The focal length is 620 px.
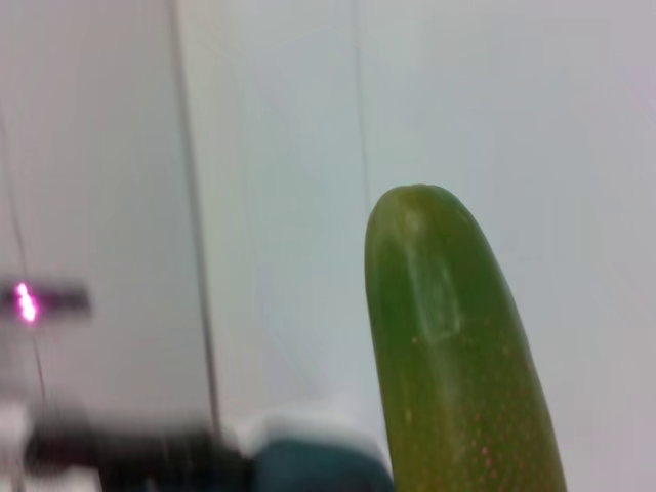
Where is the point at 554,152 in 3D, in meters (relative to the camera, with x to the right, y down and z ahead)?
(0.129, -0.056, 0.368)

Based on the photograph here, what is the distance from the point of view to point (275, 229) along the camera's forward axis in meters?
0.796

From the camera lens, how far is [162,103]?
1096 mm

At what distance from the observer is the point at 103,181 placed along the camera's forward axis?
1082mm

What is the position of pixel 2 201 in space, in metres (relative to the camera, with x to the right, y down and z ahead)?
(-0.544, -0.076, 1.026)

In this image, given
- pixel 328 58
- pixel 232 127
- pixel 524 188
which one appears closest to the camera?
pixel 524 188

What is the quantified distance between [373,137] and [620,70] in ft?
0.832

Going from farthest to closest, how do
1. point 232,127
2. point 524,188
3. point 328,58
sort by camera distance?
1. point 232,127
2. point 328,58
3. point 524,188

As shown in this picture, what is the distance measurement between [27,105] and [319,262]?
628 millimetres

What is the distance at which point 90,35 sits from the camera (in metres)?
1.032

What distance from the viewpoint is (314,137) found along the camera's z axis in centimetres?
65.3

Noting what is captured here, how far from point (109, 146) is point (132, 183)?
7.4 centimetres

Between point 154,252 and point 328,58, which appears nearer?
point 328,58

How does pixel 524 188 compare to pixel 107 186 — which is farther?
pixel 107 186

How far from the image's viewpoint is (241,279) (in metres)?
0.950

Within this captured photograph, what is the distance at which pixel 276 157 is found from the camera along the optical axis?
75.2 cm

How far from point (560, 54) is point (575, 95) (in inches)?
1.00

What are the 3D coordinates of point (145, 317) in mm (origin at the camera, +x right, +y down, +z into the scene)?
(-348, 127, 1143)

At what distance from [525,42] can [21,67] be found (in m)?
0.896

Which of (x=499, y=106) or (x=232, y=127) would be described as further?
(x=232, y=127)

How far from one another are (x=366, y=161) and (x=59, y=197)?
69.7cm

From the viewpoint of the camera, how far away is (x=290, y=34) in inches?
25.66

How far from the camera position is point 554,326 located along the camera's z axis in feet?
1.299
